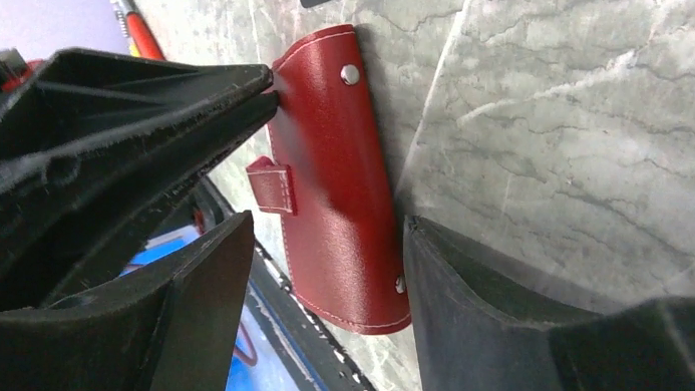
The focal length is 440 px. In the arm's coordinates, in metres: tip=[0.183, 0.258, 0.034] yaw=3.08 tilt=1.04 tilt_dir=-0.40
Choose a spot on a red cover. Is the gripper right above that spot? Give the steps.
Red cover: at (325, 184)
Where the gripper would land: (348, 214)
Gap right in the picture ~ -0.011 m
Gap up in the picture ~ 0.007 m
Picture right, in the arm's axes = (cos(yaw), sin(yaw)) = (cos(3.08), sin(3.08)) = (-0.998, 0.062)
Picture up, in the arm's axes = (-sin(yaw), cos(yaw)) = (-0.062, -0.998)
Move = gap right * picture right + gap up * picture up = -0.011 * (-0.998, 0.062) + 0.007 * (-0.062, -0.998) = (0.011, -0.008) m
Goal = tip + move = (0.183, 0.258) + (0.011, -0.008) = (0.194, 0.250) m
Distance to move = sqrt(0.011**2 + (-0.008)**2) = 0.014 m
Lined up (within 0.02 m)? 0.014 < 0.02, so yes
